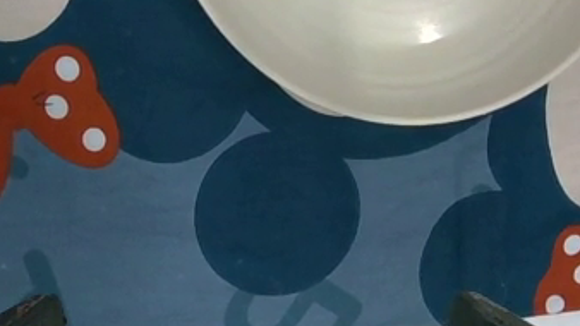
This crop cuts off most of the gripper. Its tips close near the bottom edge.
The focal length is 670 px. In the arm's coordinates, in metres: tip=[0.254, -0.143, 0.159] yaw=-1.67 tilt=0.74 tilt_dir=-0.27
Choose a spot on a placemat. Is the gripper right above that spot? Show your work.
Placemat: at (199, 215)
Where the gripper would land: (208, 224)
Gap right in the picture ≈ -0.003 m
Gap up in the picture ≈ 0.004 m
Picture right, in the arm's axes = (cos(yaw), sin(yaw)) = (cos(-1.67), sin(-1.67)) = (-0.099, -0.995)
Picture up, in the arm's axes = (-sin(yaw), cos(yaw)) = (0.995, -0.099)
Move = gap right · picture right + gap up · picture up = -0.003 · (-0.099, -0.995) + 0.004 · (0.995, -0.099) = (0.004, 0.003) m
New position = tip + move = (0.254, -0.143) + (0.004, 0.003) = (0.258, -0.140) m
Distance to move = √(0.004² + 0.003²) = 0.005 m
Lined up (within 0.02 m)? 0.005 < 0.02, so yes
